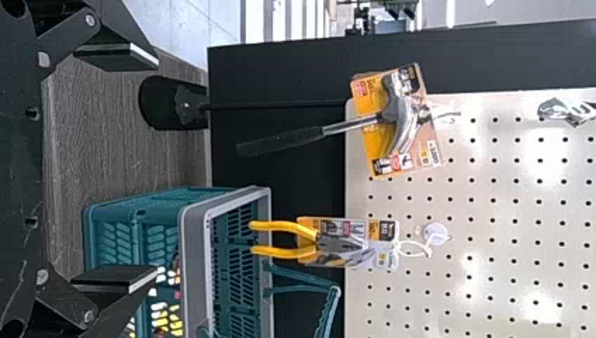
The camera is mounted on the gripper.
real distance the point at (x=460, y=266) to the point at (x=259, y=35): 207 cm
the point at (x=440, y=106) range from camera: 45 cm
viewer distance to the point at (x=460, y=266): 45 cm
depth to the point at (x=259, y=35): 214 cm
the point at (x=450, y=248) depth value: 46 cm
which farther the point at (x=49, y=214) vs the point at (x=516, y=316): the point at (x=516, y=316)
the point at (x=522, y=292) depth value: 43 cm
